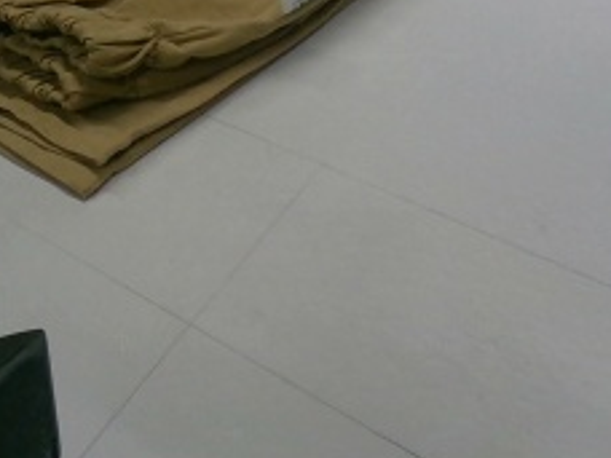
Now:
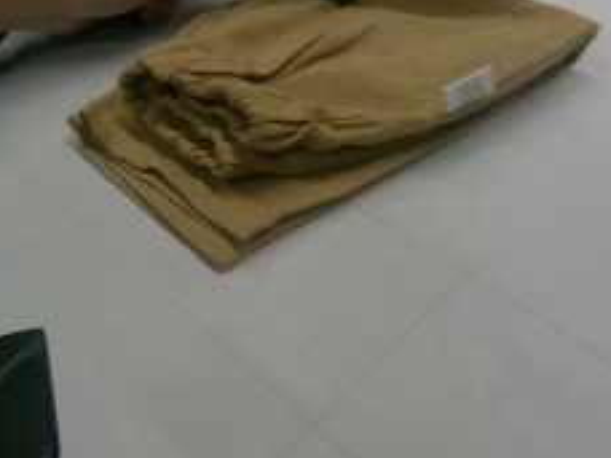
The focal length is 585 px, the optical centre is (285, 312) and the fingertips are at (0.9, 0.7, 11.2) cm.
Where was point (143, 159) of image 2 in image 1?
out of view
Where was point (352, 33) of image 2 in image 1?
out of view
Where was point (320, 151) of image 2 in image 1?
[167, 69]
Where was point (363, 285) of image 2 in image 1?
[226, 190]
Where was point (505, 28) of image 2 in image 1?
out of view
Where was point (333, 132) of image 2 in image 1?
[176, 47]
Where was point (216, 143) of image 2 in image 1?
[59, 74]
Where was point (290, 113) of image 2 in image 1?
[129, 33]
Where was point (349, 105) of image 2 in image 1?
[191, 19]
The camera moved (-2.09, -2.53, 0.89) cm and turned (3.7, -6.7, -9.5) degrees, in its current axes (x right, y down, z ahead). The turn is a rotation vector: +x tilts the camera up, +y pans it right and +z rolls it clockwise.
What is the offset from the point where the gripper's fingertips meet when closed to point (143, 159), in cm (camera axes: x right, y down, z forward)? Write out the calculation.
Match in image 1: out of view, so can't triangulate
Depth by eye: about 28.4 cm
Right of the camera = (x - centre x) * depth / focal length = (143 - 285) * 28.4 / 585 = -6.9 cm
Down from the camera = (y - centre y) * depth / focal length = (159 - 312) * 28.4 / 585 = -7.4 cm
Offset = (right, down, depth) - fingertips = (-6.9, -7.4, 28.4) - (0.9, 0.7, 11.2) = (-7.8, -8.1, 17.2) cm
If I closed now, would that point be between the fingertips? no
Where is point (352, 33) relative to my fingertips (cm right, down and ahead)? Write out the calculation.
Match in image 1: out of view, so can't triangulate
Depth by eye: about 31.1 cm
Right of the camera: about 3.6 cm
Down from the camera: about -15.0 cm
Offset = (right, down, depth) - fingertips = (3.6, -15.0, 31.1) - (0.9, 0.7, 11.2) = (2.7, -15.7, 19.9) cm
If I closed now, would that point be between the fingertips? no
